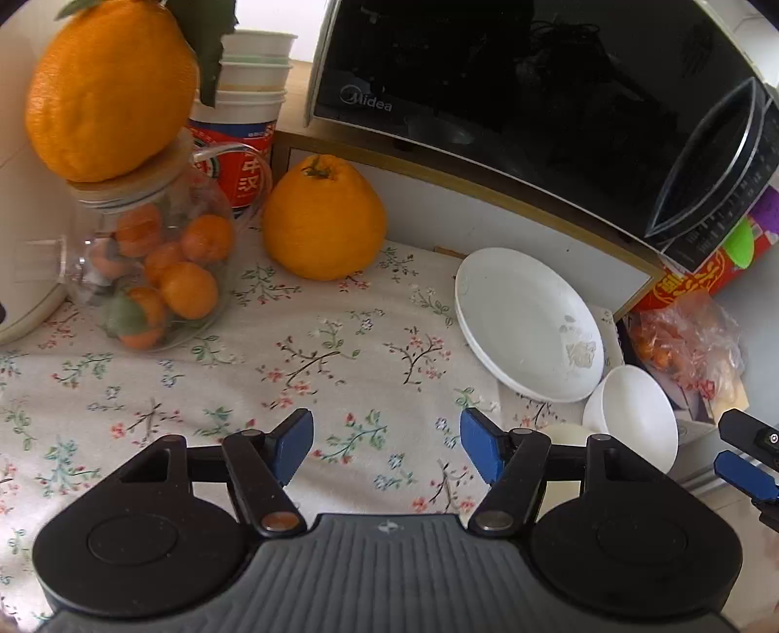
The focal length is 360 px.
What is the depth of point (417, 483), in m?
0.23
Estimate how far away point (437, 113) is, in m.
0.24
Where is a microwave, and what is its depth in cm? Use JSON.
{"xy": [631, 110], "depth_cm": 20.7}
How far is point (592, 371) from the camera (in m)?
0.32
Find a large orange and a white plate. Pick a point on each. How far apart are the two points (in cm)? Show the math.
Large orange: at (323, 216), depth ≈ 25.0 cm
White plate: at (526, 324), depth ≈ 35.3 cm
Offset in the image plane ≈ 20.3 cm
Depth offset = 35.3 - 25.0 = 10.3 cm
Straight-line distance = sqrt(offset in the image plane^2 + depth offset^2) = sqrt(20.3^2 + 10.3^2) = 22.8 cm
